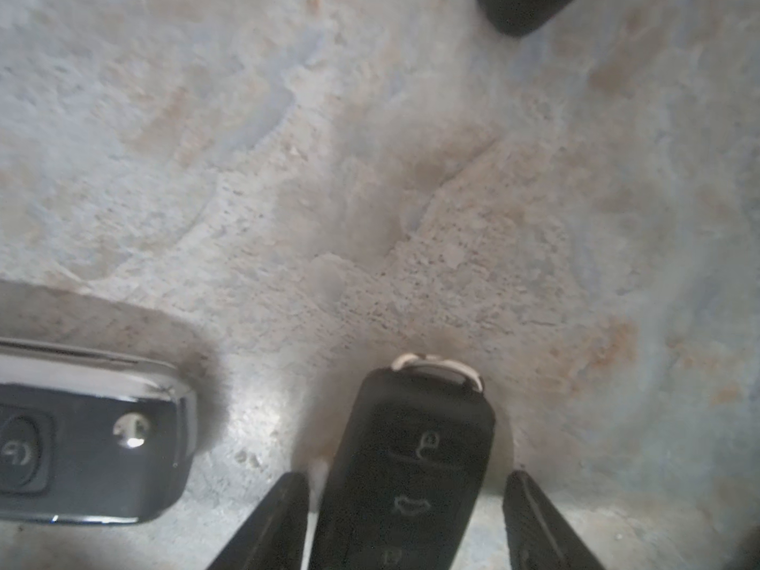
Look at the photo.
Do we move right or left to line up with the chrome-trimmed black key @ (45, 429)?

left

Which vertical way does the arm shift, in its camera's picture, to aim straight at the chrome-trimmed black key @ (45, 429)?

up

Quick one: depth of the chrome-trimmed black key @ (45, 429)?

74 mm

